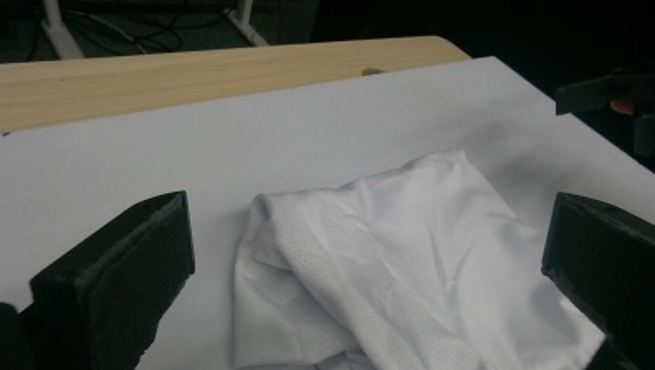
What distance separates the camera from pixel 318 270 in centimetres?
17.1

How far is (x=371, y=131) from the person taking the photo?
0.313 metres

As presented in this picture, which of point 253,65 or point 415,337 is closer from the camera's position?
point 415,337

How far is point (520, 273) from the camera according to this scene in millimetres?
252

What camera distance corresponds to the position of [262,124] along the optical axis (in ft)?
0.907

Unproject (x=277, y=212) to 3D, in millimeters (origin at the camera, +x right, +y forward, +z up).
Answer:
(-26, 184, -14)

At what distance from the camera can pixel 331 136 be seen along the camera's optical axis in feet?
0.956

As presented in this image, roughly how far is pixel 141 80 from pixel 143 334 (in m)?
0.288

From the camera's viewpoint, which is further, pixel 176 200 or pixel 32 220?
pixel 32 220

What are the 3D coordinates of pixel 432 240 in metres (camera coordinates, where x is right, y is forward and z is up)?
(0.072, 0.246, -0.038)

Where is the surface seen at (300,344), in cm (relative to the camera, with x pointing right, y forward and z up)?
(-1.3, 17.4, -7.7)

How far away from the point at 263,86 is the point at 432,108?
17.8 centimetres

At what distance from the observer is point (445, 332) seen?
170 millimetres

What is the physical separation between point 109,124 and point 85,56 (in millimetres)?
1292

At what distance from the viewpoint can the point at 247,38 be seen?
162.8 cm

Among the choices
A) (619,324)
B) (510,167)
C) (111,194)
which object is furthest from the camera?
(510,167)

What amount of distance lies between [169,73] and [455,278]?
11.35 inches

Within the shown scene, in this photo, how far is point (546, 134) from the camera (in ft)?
1.403

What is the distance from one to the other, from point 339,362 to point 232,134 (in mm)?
166

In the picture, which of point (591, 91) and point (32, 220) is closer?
point (32, 220)

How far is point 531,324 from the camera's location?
225 mm

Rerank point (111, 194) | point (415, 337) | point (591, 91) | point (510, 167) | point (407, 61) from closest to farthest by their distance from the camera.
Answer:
point (415, 337), point (111, 194), point (591, 91), point (510, 167), point (407, 61)

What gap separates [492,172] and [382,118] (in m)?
0.114
